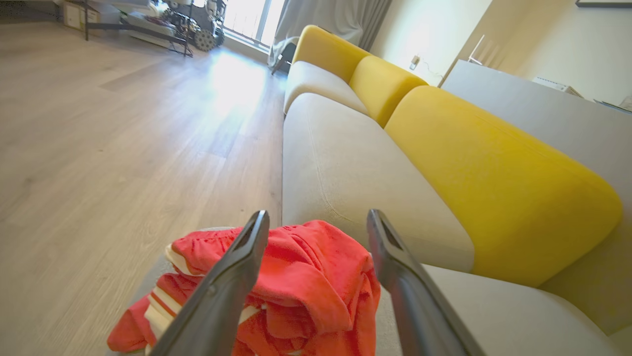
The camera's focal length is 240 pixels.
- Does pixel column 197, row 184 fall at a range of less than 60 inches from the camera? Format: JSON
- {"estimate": true}
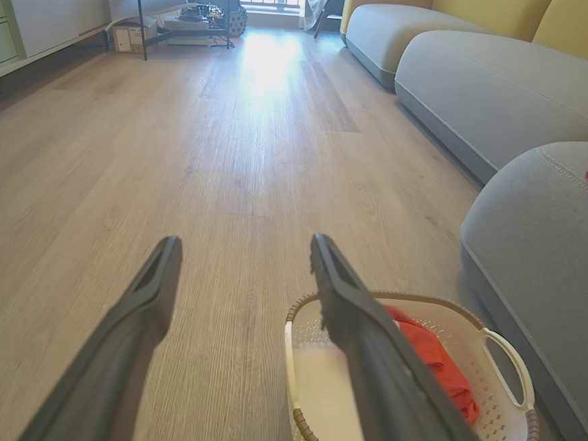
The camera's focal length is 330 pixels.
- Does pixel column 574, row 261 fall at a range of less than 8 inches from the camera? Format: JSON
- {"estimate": false}
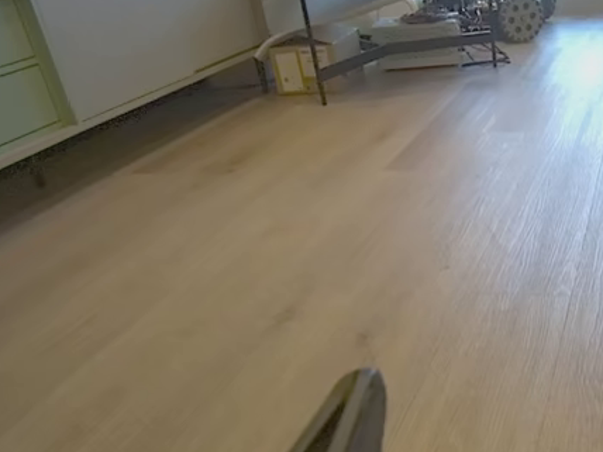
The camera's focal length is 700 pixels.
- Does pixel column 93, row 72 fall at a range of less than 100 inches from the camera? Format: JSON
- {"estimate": true}
